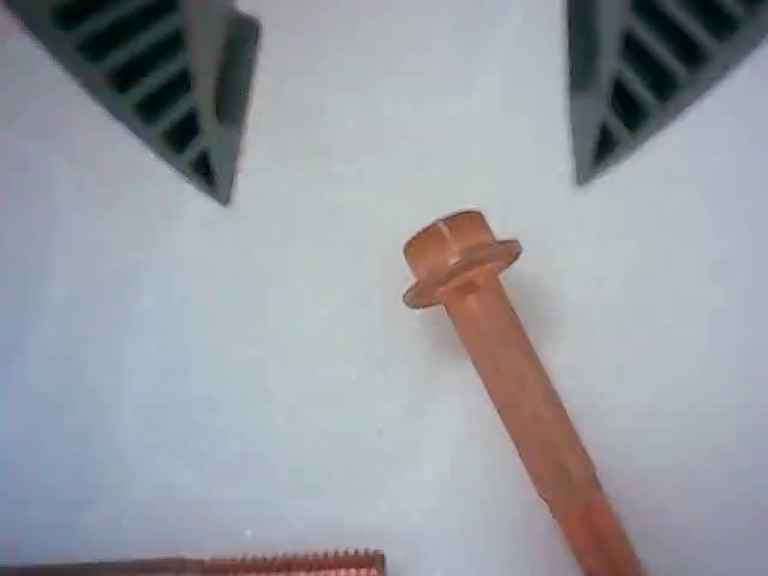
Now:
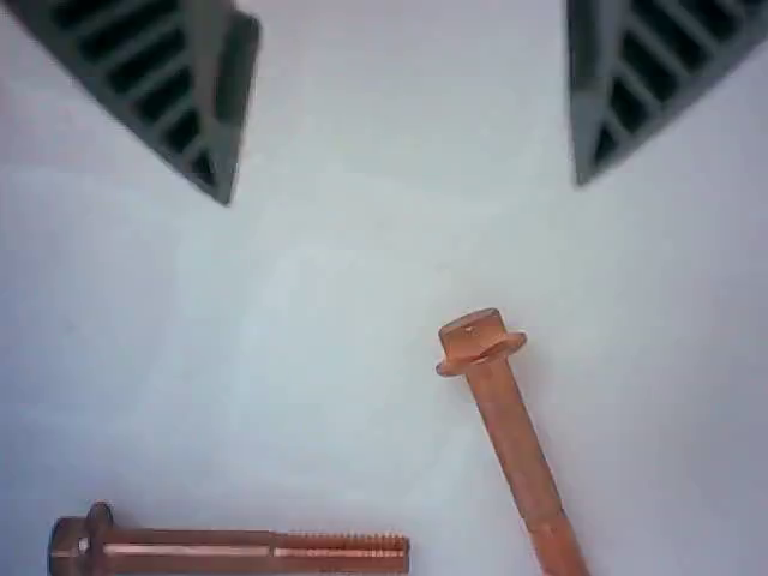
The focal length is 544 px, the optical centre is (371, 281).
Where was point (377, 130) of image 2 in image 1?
[357, 66]
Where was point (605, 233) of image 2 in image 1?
[697, 187]
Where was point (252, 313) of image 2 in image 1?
[225, 336]
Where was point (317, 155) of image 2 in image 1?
[273, 117]
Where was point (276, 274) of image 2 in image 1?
[246, 285]
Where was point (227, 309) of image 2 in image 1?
[192, 334]
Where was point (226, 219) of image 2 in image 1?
[163, 222]
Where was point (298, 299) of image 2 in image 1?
[280, 313]
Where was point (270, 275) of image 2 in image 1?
[239, 288]
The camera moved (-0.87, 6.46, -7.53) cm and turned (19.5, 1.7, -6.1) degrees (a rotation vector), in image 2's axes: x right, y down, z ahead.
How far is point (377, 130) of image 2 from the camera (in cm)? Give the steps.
Same point in image 1: (357, 66)
Lens distortion: small
Corrected for the turn = (357, 66) rotated by (-19.5, -1.7, 6.1) degrees = (354, 260)
Disparity in y = 260 - 130 = 130 px
Pixels from centre = 260 - 281 = -21 px
Depth = (focal length * move down - pixels from centre * move ahead) / disparity = (544 * 6.46 - (-21) * (-7.53)) / 130 = (3514.24 - 158.13) / 130 = 3356.11 / 130 = 25.8 cm
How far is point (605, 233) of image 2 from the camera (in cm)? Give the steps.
Same point in image 1: (697, 187)
Lens distortion: small
Corrected for the turn = (697, 187) rotated by (-19.5, -1.7, 6.1) degrees = (677, 408)
Disparity in y = 408 - 233 = 175 px
Pixels from centre = 408 - 281 = 127 px
Depth = (focal length * move down - pixels from centre * move ahead) / disparity = (544 * 6.46 - 127 * (-7.53)) / 175 = (3514.24 - (-956.31)) / 175 = 4470.55 / 175 = 25.5 cm
